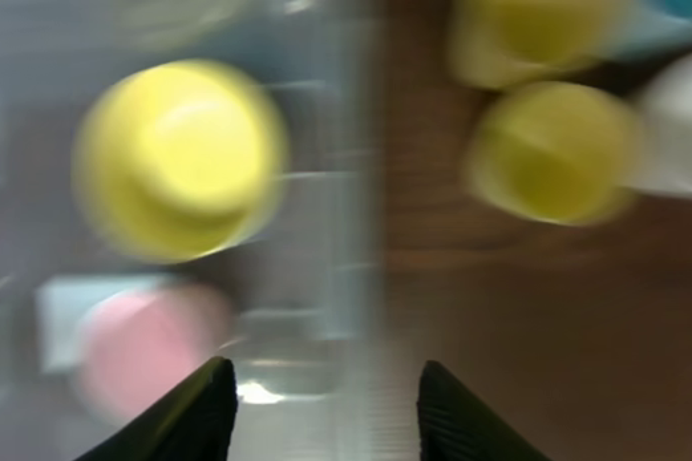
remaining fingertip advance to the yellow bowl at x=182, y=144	0.240 m
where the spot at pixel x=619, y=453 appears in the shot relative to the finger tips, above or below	Below
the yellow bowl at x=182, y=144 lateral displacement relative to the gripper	Left by 0.103 m
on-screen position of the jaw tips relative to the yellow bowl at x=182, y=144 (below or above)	Below
